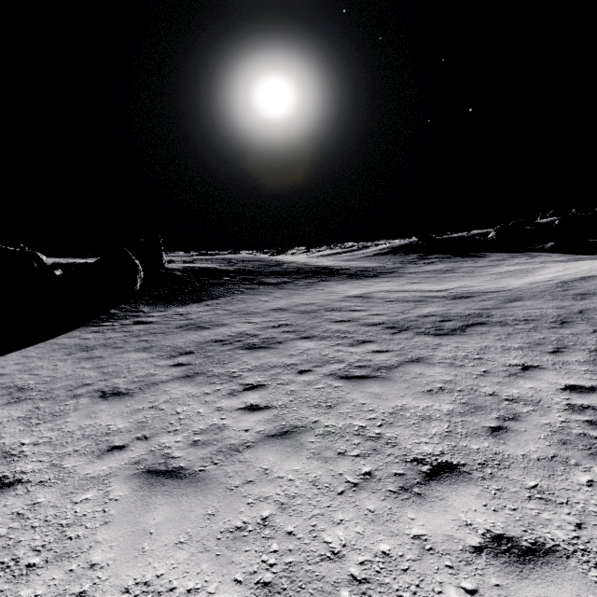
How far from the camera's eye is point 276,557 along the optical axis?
269 centimetres

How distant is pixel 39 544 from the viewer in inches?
121

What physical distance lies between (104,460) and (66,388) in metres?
4.53

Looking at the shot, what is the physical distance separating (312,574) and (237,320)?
1187 centimetres

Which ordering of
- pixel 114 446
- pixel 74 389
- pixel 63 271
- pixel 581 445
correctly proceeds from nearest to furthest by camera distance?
1. pixel 581 445
2. pixel 114 446
3. pixel 74 389
4. pixel 63 271

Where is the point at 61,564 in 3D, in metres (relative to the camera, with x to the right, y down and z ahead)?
(-2.25, 2.52, 2.83)

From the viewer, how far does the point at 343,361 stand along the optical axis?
7.82 meters

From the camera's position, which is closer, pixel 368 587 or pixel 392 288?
pixel 368 587

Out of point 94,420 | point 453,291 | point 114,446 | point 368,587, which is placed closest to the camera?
point 368,587

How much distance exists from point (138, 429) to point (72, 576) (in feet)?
9.00

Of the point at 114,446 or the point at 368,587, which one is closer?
the point at 368,587

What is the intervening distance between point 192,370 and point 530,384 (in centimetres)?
770

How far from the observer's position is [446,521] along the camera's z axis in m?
2.89

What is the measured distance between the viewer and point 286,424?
16.3ft

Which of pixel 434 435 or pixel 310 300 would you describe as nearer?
pixel 434 435

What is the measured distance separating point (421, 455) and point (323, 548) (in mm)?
1808

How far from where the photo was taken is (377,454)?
13.1 feet

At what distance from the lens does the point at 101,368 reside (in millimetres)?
9055

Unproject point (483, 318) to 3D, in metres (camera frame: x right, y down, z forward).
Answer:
(6.52, 0.71, 10.52)

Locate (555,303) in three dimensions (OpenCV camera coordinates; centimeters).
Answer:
(960, 19, 1115)

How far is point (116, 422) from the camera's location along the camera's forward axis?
5695mm

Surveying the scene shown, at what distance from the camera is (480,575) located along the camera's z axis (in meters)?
2.38

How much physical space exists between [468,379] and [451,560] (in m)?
4.15
